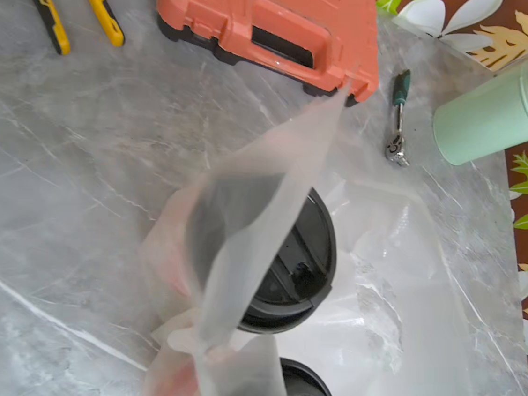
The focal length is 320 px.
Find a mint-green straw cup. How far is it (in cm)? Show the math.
Pixel: (495, 117)
Endpoints: (481, 85), (504, 149)
Size in the image = sqrt((504 - 481)^2 + (149 - 85)^2) = 68 px
Real size ≈ 9.9 cm
Depth = focal length * real size / size in the image = 320 * 9.9 / 68 = 46.6 cm
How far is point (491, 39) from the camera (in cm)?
63.0
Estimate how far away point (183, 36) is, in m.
0.33
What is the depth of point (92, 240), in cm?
27.8
